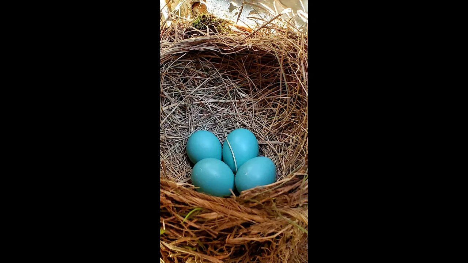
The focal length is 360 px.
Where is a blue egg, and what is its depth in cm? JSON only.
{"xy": [240, 148], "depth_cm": 23.3}
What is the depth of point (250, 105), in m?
0.260
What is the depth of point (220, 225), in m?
0.183
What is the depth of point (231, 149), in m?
0.235
